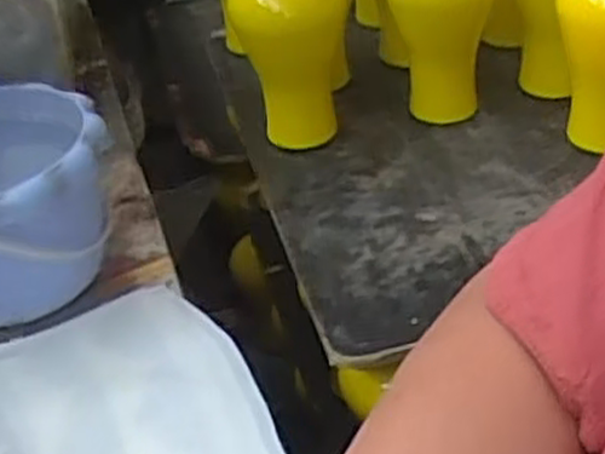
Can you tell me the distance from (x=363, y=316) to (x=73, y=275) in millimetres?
218

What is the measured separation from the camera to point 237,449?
0.52 m

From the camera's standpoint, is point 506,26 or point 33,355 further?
point 506,26

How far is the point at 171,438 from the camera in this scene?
534 millimetres

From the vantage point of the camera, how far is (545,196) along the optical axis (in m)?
0.79

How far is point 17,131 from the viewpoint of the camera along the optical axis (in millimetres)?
656

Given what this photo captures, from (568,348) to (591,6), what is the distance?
0.51m

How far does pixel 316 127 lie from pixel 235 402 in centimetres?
56.2

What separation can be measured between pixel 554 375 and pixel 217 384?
269 mm

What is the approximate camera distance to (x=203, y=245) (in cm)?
137.7

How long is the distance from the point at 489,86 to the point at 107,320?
54.7cm

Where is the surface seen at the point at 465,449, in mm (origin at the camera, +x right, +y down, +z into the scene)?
(58, 79, 319)

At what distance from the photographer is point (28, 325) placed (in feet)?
2.07

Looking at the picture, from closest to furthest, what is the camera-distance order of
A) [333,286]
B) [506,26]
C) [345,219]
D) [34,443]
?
[34,443], [333,286], [345,219], [506,26]

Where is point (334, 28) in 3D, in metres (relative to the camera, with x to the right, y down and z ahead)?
(0.034, -0.204, 0.930)

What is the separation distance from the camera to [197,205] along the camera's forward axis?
3.598ft

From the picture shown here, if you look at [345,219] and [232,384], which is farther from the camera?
[345,219]

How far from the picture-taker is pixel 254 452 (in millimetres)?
518

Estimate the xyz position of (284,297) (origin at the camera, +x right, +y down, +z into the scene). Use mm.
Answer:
(-20, 89, 1163)

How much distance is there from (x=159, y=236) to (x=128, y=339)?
115 mm

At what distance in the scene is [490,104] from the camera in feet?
3.18

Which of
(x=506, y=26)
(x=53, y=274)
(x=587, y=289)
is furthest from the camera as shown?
(x=506, y=26)

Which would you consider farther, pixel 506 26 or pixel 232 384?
pixel 506 26
